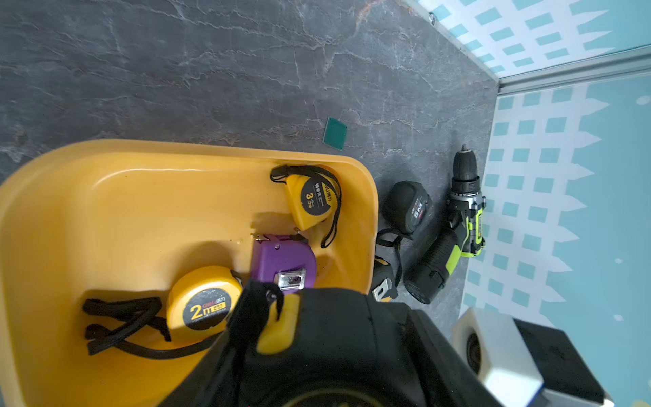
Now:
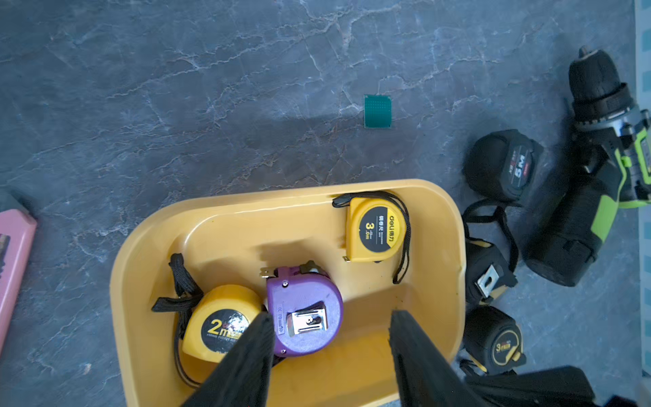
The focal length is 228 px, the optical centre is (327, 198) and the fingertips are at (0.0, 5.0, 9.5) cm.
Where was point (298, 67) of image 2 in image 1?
[282, 67]
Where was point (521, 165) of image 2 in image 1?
[418, 210]
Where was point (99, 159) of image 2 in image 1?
[7, 55]
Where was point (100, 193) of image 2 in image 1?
out of view
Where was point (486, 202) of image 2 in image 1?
[391, 231]
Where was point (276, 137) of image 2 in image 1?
[244, 119]
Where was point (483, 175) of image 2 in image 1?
[395, 209]
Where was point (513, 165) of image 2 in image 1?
[415, 208]
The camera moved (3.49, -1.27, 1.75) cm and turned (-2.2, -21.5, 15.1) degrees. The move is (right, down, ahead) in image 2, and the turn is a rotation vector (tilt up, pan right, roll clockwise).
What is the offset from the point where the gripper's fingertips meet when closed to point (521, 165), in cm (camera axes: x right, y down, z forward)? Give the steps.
Same point in image 1: (418, 210)
Lens distortion: small
Without the rotation = (418, 210) rotated by (2.2, 21.5, -15.1) degrees = (539, 159)
Shift in x = 539 - 521 = 18 px
Pixels from centre = 539 - 327 = 212 px
Depth = (focal length · move right - pixels from centre · move ahead) / shift = (228 · 3.49 - 212 · 1.75) / 18 = (795.72 - 371) / 18 = 424.72 / 18 = 23.6 cm
Right of the camera ≈ 20.1 cm
Down from the camera ≈ -3.2 cm
Offset = (right, down, depth) - fingertips = (20.1, -3.2, 23.6) - (0.0, 5.0, 9.5) = (20.1, -8.2, 14.1) cm
Is that point where the fingertips would close? no
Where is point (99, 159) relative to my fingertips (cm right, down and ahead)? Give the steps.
Same point in image 1: (7, 55)
Lens distortion: small
Without the rotation = (7, 55) rotated by (2.2, 21.5, -15.1) degrees = (160, 144)
Shift in x = 160 - 99 = 61 px
Pixels from centre = 160 - 327 = -167 px
Depth = (focal length · move right - pixels from centre · move ahead) / shift = (228 · 3.49 - (-167) · 1.75) / 61 = (795.72 - (-292.25)) / 61 = 1087.97 / 61 = 17.8 cm
Right of the camera ≈ -17.9 cm
Down from the camera ≈ -2.9 cm
Offset = (right, down, depth) - fingertips = (-17.9, -2.9, 17.8) - (0.0, 5.0, 9.5) = (-17.9, -7.9, 8.3) cm
Is that point where the fingertips would close? no
